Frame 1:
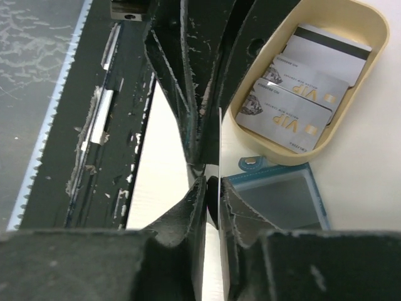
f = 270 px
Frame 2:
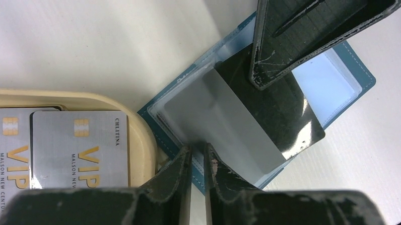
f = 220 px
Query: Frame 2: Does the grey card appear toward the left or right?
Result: Left.
